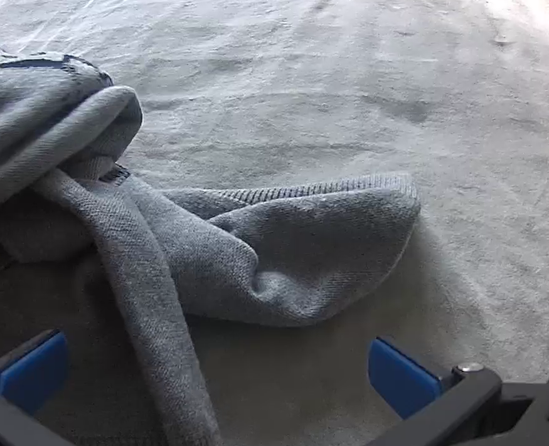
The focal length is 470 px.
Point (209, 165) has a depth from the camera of 282 millimetres.
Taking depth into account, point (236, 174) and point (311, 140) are 58 millimetres apart.
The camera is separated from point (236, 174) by 277 millimetres.
